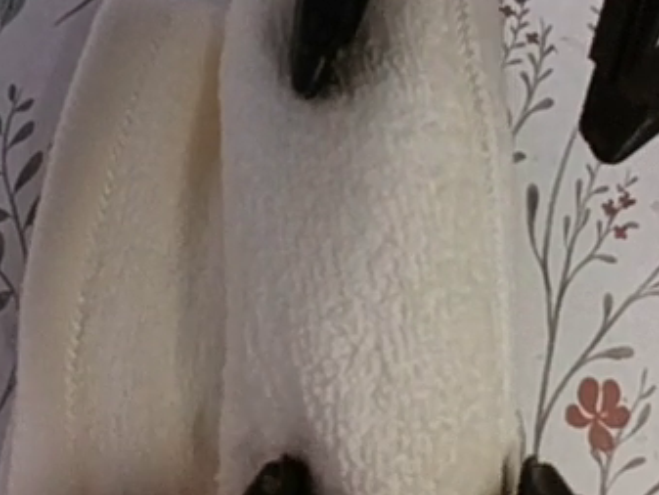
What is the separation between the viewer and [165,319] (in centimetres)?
11.7

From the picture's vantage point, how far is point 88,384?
11.2 cm

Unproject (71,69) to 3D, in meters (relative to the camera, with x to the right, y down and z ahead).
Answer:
(-0.062, -0.040, 0.146)

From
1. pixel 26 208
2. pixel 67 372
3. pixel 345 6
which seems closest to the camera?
pixel 345 6

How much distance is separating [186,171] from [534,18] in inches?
3.91

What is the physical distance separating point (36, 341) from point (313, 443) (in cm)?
5.9

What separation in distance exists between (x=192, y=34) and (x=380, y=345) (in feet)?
0.266

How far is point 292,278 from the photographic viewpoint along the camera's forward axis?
9.5 cm

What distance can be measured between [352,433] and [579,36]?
4.96 inches

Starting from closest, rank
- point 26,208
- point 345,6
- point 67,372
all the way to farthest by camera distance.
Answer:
point 345,6
point 67,372
point 26,208

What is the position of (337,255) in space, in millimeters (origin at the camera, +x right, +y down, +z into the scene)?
(1, 1, 94)

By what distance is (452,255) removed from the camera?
0.310 feet

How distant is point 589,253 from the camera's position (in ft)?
0.468

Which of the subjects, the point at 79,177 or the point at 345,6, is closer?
the point at 345,6

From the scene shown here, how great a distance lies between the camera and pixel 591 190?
0.483 ft

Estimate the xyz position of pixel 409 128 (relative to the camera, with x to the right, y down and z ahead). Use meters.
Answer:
(0.012, -0.018, 0.100)

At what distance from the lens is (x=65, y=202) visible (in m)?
0.122

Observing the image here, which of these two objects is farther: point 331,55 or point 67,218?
point 67,218

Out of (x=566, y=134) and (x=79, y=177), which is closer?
(x=79, y=177)

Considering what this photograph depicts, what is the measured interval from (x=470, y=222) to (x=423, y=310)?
1.6cm

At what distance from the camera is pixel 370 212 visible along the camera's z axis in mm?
96

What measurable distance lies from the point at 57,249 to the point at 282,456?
0.197 ft

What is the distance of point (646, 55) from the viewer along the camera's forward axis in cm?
11.2
